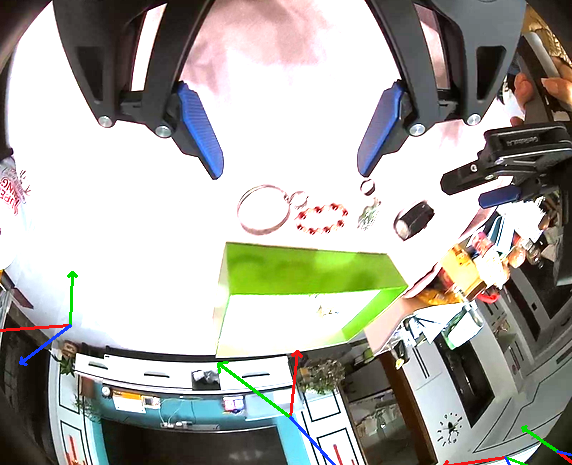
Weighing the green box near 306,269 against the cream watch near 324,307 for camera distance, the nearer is the green box.
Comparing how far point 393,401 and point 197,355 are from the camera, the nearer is point 197,355.
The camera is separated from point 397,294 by 12.9 in.
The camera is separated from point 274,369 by 63.0 in.
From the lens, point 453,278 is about 16.1 in away.
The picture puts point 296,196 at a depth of 9.3 in.
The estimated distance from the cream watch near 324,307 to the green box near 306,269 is 3.6 in.
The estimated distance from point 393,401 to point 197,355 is 133.4 in.
